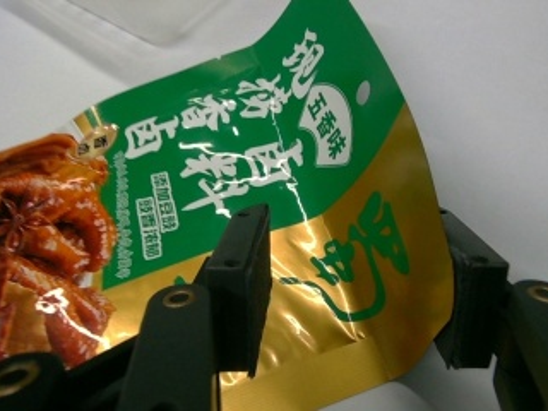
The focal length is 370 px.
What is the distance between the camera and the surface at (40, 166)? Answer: around 179 millimetres
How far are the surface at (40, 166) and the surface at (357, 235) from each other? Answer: around 149 millimetres
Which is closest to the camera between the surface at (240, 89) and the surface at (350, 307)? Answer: the surface at (350, 307)
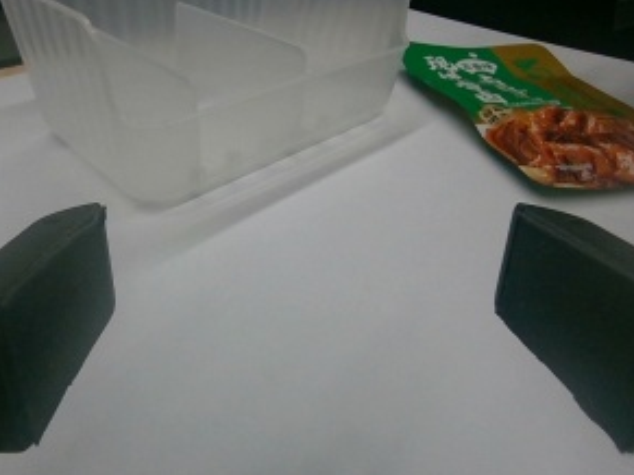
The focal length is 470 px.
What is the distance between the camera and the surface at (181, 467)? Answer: around 140 millimetres
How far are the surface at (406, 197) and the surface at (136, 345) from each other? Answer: around 172 millimetres
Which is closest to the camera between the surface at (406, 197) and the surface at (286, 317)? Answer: the surface at (286, 317)
